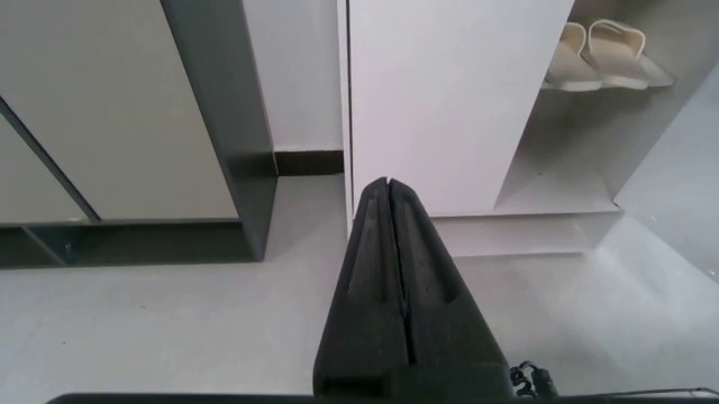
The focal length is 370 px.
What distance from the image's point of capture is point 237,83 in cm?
59.9

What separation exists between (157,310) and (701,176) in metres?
0.906

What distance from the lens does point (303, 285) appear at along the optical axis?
72.4cm

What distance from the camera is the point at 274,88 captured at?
2.489ft

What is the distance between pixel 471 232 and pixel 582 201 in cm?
20.8

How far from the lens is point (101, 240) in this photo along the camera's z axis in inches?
28.35

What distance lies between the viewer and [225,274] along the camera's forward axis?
0.736 m

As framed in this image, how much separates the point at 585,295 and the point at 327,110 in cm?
63.8

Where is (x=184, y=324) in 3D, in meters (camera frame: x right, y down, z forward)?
(-0.314, 0.214, 0.669)

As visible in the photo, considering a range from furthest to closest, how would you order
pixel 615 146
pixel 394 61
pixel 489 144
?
pixel 615 146 → pixel 489 144 → pixel 394 61

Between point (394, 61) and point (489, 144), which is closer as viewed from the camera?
point (394, 61)

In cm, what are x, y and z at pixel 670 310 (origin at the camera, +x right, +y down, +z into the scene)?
(58.0, 19.1, 68.1)

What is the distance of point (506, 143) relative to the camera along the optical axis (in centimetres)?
53.5

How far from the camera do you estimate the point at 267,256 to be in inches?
30.21

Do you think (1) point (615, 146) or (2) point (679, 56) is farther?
(1) point (615, 146)

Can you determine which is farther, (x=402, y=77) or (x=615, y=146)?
(x=615, y=146)

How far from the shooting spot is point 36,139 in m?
0.500

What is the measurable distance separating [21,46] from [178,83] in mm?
161

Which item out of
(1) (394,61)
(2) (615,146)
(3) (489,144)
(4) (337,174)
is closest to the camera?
(1) (394,61)

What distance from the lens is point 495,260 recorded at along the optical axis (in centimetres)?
76.3

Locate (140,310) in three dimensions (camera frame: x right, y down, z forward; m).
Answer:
(-0.405, 0.192, 0.687)

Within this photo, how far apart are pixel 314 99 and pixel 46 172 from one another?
0.471m

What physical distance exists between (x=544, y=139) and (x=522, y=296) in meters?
0.331
